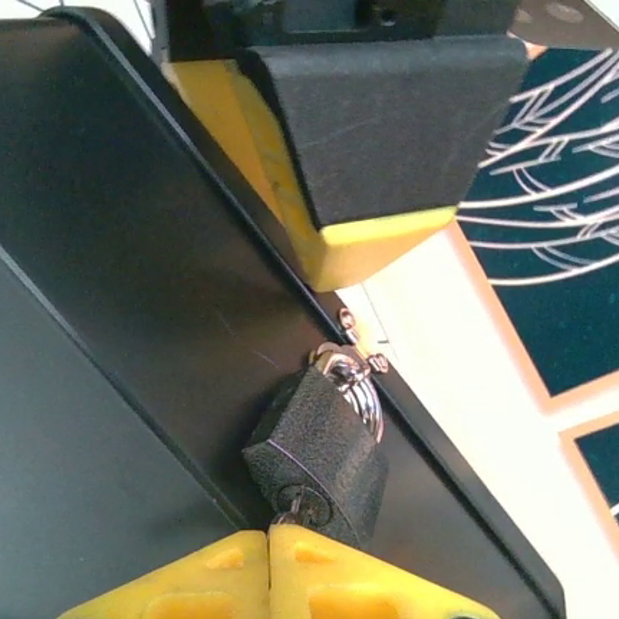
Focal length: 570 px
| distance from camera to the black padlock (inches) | 4 |
